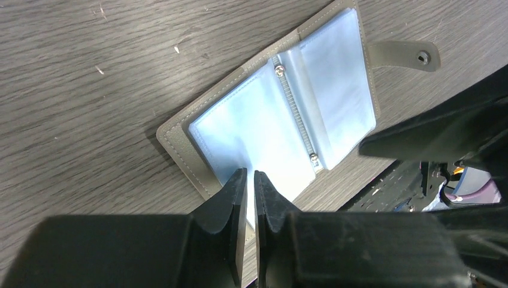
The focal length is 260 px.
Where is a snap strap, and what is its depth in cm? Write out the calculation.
Pixel: (401, 54)
Opposite edges: (368, 56), (440, 56)
Apparent size = 440 − 368 = 72 px
Physical size ≈ 5.1 cm
Distance from the camera = focal length × physical size / apparent size = 260 × 5.1 / 72 = 18.4 cm
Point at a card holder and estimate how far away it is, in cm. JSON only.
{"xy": [174, 141], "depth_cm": 13.4}
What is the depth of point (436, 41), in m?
0.261
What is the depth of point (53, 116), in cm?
10.3
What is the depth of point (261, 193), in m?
0.106
